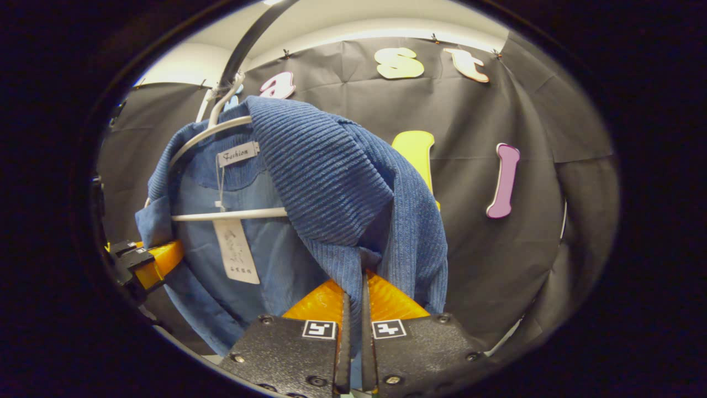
Which lies at a shorter distance from the camera: point (462, 246) or the blue corduroy jacket seen at (326, 182)?
Answer: blue corduroy jacket seen at (326, 182)
How far away does point (339, 168) sit from the point where this was shot in meters?
Answer: 0.100
I'm trying to figure out if point (231, 230) or point (316, 186) is closer to the camera. Which?
Answer: point (316, 186)
Please tell me the depth of point (268, 138) as seen from the camera. Give it in meters.
Answer: 0.090
Which is farther away in this picture, point (316, 219) or point (476, 216)?
Answer: point (476, 216)
Between point (268, 138) and the blue corduroy jacket seen at (326, 182), what's the distance in meters?
Answer: 0.047
